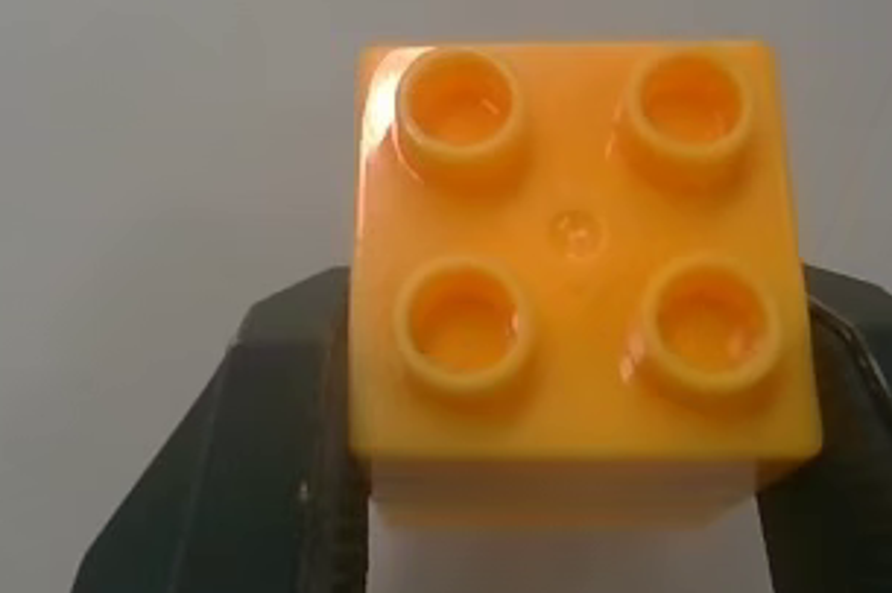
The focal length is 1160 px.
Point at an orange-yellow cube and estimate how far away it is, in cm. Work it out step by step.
Pixel: (577, 340)
Edges: (352, 284), (802, 284)
Size in the image = 802 - 352 = 450 px
Physical size ≈ 3.2 cm
Depth = focal length · physical size / size in the image = 1160 · 3.2 / 450 = 8.2 cm
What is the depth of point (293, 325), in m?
0.087
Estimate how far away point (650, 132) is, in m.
0.081
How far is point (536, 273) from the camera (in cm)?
8.1
